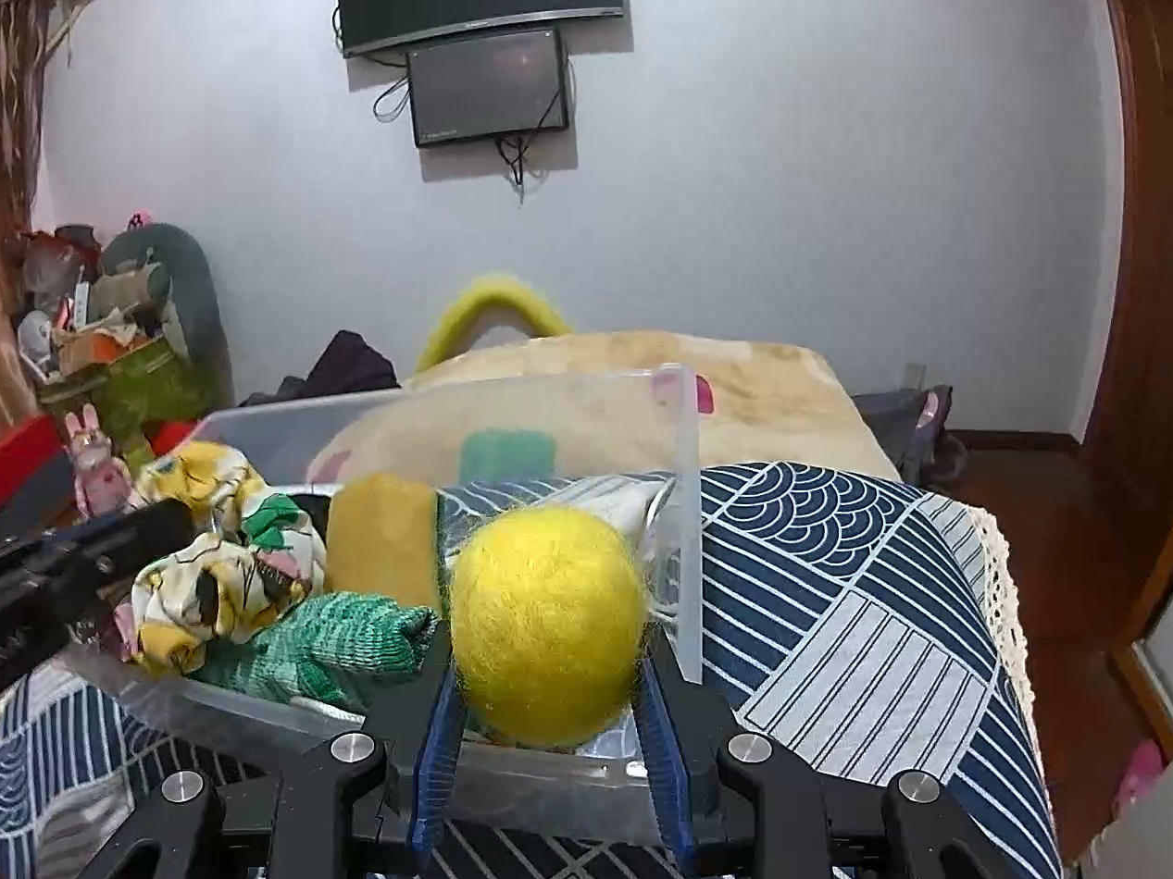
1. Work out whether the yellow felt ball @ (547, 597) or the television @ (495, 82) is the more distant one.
The television.
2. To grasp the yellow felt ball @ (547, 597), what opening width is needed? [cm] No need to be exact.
About 4 cm.
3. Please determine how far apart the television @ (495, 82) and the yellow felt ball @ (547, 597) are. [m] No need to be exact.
About 1.47 m.
